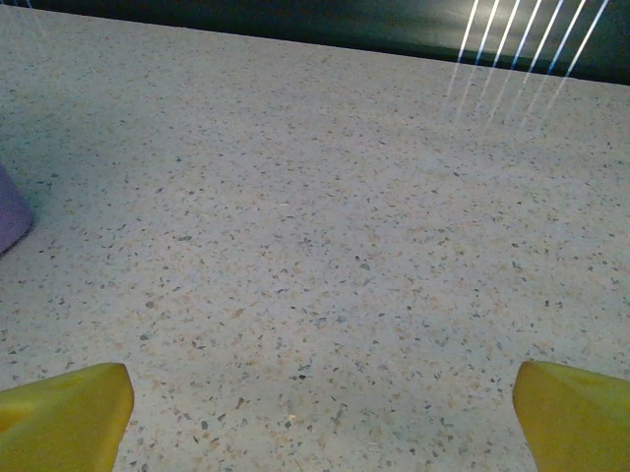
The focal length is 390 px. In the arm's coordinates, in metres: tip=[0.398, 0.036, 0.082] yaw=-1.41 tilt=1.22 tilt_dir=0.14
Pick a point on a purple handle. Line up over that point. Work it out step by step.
Purple handle: at (16, 215)
Going straight down, the gripper lands at: (311, 461)
Error right in the picture ≈ -0.158 m
Error up in the picture ≈ 0.110 m
Picture right, in the arm's axes = (cos(yaw), sin(yaw)) = (cos(-1.41), sin(-1.41)) = (0.160, -0.987)
Picture up, in the arm's axes = (-sin(yaw), cos(yaw)) = (0.987, 0.160)
Move = error right × picture right + error up × picture up = -0.158 × (0.160, -0.987) + 0.110 × (0.987, 0.160) = (0.083, 0.174) m
New position = tip + move = (0.398, 0.036) + (0.083, 0.174) = (0.481, 0.210) m
Distance to move = √(0.083² + 0.174²) = 0.193 m
Lined up to begin with (within 0.02 m)? 0.193 ≥ 0.02, so no
